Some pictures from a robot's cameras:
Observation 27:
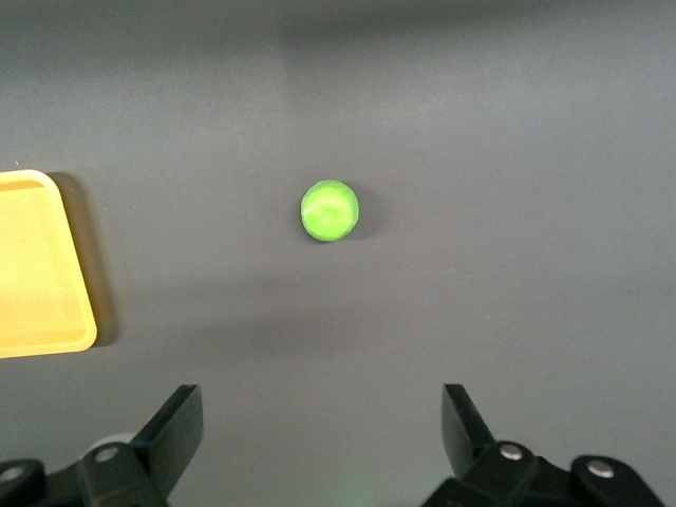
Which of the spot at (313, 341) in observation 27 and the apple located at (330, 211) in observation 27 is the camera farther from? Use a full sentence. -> Measured from the camera, the farther of the spot at (313, 341) in observation 27 and the apple located at (330, 211) in observation 27 is the spot at (313, 341) in observation 27.
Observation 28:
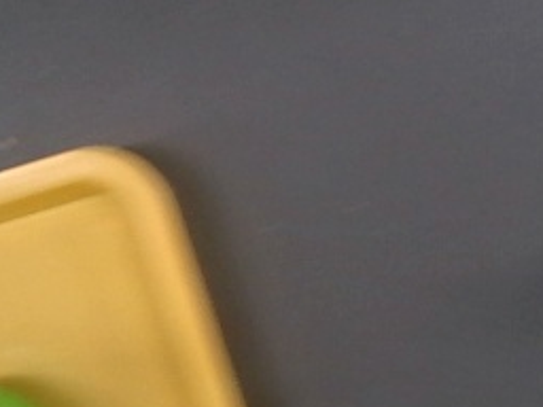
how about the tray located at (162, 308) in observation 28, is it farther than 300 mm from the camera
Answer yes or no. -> Yes
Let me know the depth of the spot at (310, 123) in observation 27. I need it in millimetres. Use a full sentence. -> The range from the camera to the spot at (310, 123) in observation 27 is 537 mm.
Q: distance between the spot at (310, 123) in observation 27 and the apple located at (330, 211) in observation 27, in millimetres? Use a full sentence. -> The spot at (310, 123) in observation 27 and the apple located at (330, 211) in observation 27 are 138 mm apart.
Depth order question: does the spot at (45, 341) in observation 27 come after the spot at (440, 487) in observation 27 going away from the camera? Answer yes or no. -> Yes
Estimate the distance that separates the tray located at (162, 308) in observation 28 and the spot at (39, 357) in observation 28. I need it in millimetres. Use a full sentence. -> The distance of the tray located at (162, 308) in observation 28 from the spot at (39, 357) in observation 28 is about 67 mm.
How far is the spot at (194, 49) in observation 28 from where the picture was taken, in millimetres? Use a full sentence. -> The depth of the spot at (194, 49) in observation 28 is 385 mm.
